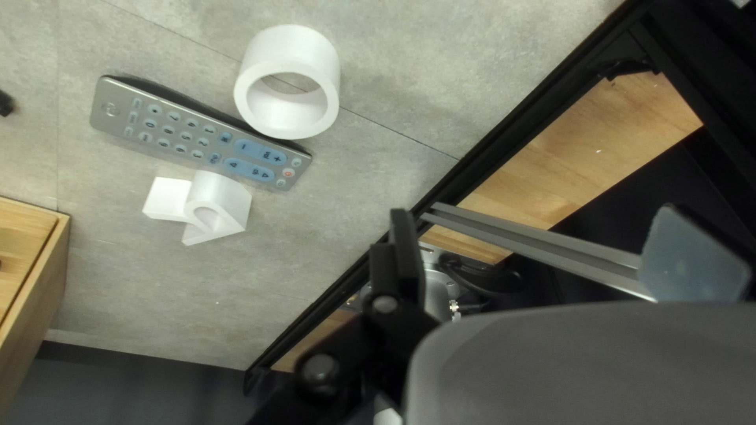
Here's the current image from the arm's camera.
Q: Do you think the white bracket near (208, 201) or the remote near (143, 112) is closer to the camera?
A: remote
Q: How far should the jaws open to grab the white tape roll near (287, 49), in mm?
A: 62
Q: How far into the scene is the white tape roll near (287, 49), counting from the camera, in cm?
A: 25.3
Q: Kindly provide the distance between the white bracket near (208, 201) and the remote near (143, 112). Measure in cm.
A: 8.4
